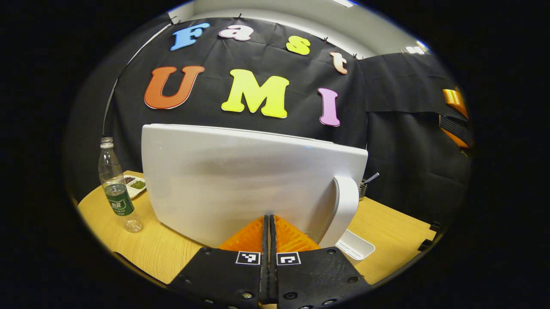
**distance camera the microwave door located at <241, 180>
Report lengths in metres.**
Roughly 0.130 metres.

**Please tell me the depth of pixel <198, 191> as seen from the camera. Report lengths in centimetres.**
Approximately 13.2 centimetres.

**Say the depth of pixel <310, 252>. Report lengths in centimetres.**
Pixel <310, 252> sits about 6.2 centimetres away.

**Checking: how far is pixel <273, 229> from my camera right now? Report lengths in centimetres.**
Around 10.5 centimetres.

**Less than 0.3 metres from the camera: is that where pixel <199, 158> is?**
Yes.

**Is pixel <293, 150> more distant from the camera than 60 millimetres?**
Yes.

